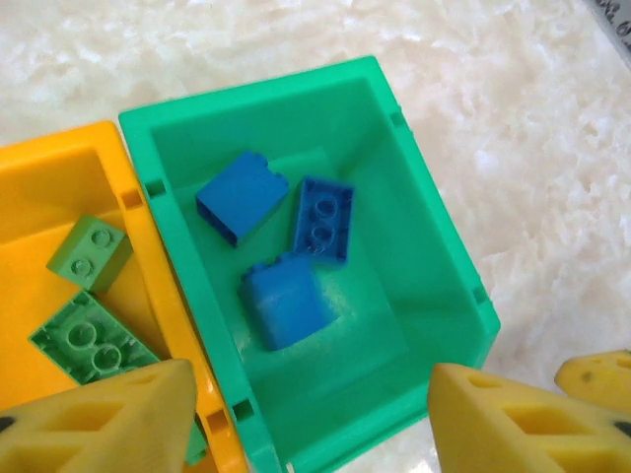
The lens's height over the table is 23.1 centimeters.
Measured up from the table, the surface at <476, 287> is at 7.8 centimeters.
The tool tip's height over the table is 13.5 centimeters.
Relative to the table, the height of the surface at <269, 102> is 7.7 centimeters.
